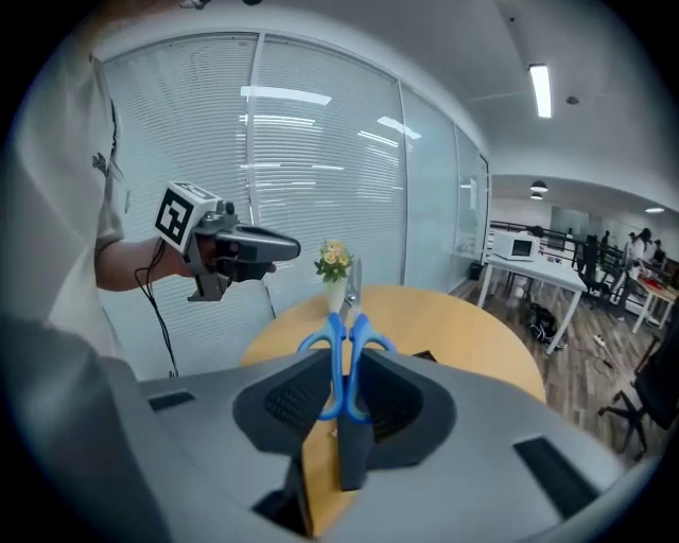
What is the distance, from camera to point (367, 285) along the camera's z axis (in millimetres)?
949

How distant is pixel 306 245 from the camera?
0.857 m

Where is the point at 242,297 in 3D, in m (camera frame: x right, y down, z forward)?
(-0.535, 0.145, 0.742)

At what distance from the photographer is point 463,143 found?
1531 mm

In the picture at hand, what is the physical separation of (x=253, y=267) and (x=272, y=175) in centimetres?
67.7

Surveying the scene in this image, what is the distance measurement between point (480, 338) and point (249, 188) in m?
1.143

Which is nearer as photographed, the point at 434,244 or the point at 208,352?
the point at 208,352

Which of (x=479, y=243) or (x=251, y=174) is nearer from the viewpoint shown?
(x=251, y=174)

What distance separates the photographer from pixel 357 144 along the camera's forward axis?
84.4 cm

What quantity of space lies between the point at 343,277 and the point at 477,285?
288.6cm

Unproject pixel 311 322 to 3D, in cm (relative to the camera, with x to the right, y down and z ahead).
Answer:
(-13.9, 21.9, 62.8)

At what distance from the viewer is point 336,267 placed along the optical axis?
509 mm

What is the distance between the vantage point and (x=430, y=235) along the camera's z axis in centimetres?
147.4

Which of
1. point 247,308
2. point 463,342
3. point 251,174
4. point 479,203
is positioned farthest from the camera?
point 479,203

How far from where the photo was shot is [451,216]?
5.465 ft

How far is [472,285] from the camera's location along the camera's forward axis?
2305mm

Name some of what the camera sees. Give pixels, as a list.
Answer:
- scissors (342, 345)

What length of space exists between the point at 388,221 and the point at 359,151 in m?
0.521
